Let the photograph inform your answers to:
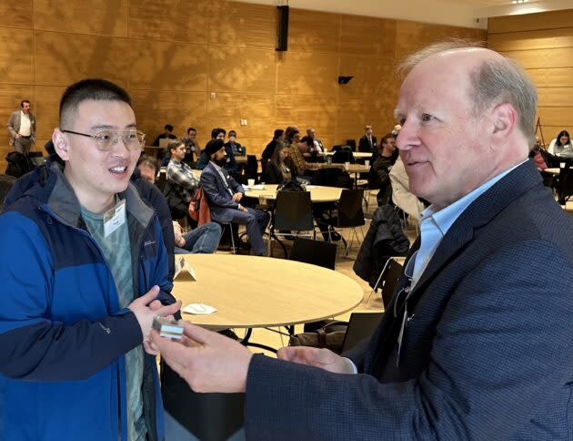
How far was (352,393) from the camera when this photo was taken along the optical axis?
40.0 inches

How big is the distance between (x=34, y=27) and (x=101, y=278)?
13.8 metres

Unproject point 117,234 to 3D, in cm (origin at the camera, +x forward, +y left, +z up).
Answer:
(198, 52, -4)

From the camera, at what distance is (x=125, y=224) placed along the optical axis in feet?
6.56

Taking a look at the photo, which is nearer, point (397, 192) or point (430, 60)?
point (430, 60)

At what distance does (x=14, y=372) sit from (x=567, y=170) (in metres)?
11.1

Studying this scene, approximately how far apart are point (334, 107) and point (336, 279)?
15505 millimetres

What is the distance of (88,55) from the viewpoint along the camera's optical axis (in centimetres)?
1460

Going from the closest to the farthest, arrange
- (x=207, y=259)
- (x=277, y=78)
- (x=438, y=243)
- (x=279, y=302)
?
1. (x=438, y=243)
2. (x=279, y=302)
3. (x=207, y=259)
4. (x=277, y=78)

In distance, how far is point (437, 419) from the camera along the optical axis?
939 mm

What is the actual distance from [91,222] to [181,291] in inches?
55.9

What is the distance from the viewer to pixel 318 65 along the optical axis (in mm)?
18078

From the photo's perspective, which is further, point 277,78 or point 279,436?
point 277,78

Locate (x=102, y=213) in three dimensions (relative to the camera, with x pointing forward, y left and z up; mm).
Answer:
(1958, 565, 21)

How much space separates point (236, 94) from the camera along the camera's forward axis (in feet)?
55.1

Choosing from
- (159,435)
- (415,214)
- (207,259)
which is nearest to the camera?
(159,435)

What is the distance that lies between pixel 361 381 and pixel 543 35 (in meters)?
20.5

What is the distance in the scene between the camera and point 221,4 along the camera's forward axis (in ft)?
52.9

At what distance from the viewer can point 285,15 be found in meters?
16.9

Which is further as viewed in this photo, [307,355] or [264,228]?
[264,228]

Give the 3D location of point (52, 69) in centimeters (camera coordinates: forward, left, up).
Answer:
(1425, 523, 336)

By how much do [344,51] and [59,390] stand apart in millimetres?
17754

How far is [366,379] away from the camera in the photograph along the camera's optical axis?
1.04 meters
